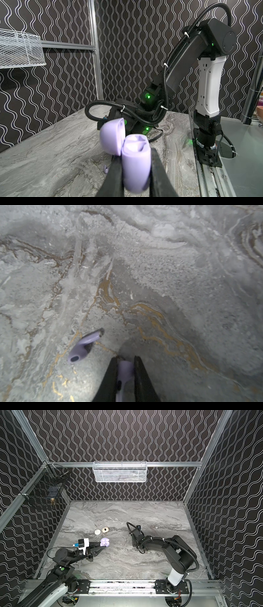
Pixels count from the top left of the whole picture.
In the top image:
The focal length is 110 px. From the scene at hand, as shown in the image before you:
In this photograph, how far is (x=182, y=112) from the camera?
0.759 m

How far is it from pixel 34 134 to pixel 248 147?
952 mm

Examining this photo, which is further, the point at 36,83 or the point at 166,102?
the point at 36,83

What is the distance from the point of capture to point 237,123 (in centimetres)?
58.7

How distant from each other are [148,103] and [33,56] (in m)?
0.479

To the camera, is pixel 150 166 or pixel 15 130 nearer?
pixel 150 166

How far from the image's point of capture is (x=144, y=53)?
2.413 ft

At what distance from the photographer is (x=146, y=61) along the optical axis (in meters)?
0.746

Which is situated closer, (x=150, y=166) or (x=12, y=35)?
(x=150, y=166)

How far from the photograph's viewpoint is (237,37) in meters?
0.507

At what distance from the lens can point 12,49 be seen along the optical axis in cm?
39.0

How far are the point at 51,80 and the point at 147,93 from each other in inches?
23.65

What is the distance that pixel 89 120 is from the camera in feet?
2.192

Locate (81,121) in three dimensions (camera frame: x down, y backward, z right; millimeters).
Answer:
(122, -657, -281)

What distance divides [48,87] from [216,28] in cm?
77.8

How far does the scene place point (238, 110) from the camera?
613 mm

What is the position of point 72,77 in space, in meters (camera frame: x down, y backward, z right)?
(-0.133, -0.764, -0.394)
